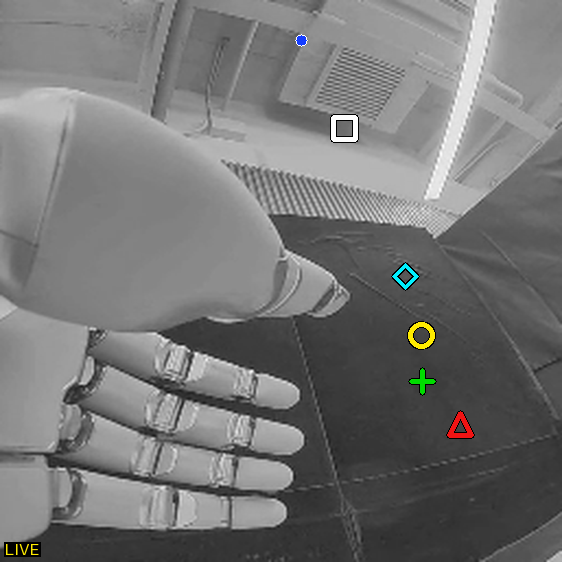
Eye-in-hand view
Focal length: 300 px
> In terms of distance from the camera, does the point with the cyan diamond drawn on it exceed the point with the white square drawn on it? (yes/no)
No.
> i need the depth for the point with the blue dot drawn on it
I'd estimate 1.510 m.
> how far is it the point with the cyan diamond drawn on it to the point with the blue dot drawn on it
About 1.545 m, straight-line.
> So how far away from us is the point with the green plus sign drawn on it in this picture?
Its depth is about 0.797 m.
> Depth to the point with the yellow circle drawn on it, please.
Roughly 0.914 m.
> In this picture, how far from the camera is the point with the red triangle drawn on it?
Maybe 0.721 m.
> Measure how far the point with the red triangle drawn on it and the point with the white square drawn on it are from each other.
approx 2.171 m
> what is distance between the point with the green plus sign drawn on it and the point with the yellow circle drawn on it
0.165 m
